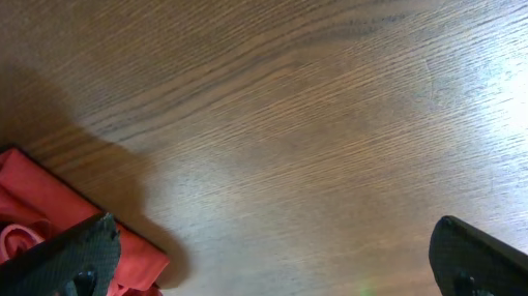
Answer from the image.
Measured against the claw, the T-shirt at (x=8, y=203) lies left.
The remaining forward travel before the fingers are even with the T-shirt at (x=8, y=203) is 0.138 metres.
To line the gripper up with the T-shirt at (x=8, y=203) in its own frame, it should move 0.214 metres left and 0.109 metres down.
